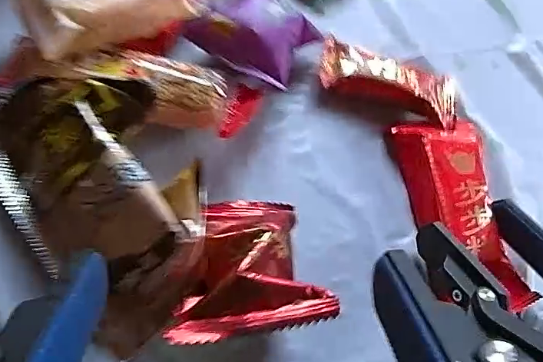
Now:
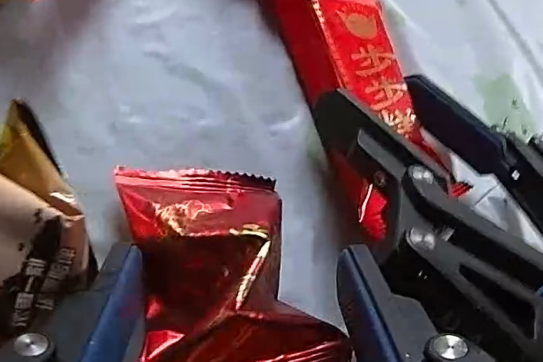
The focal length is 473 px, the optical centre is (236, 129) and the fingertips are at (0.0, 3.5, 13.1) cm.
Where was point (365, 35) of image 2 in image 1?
[466, 171]
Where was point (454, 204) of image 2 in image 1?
[511, 318]
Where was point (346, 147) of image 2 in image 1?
[437, 268]
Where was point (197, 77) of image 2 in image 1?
[338, 199]
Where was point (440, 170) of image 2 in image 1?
[505, 288]
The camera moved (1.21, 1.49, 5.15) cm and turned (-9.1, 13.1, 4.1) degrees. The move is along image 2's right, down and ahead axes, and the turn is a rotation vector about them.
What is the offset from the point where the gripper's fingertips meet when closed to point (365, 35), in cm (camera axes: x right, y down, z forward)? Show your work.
In image 1: (466, 171)
Lens distortion: too large to triangulate
Depth ≈ 18.5 cm
Right of the camera ≈ 5.3 cm
Down from the camera ≈ -3.8 cm
From the fingertips = (right, down, depth) − fingertips = (5.3, -3.8, 18.5) − (0.0, 3.5, 13.1) = (5.3, -7.3, 5.4) cm
Between the fingers? no
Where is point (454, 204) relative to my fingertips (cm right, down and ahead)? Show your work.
In image 1: (511, 318)
Lens distortion: too large to triangulate
Depth ≈ 12.0 cm
Right of the camera ≈ 6.0 cm
Down from the camera ≈ 2.1 cm
From the fingertips = (right, down, depth) − fingertips = (6.0, 2.1, 12.0) − (0.0, 3.5, 13.1) = (6.0, -1.4, -1.1) cm
Between the fingers? no
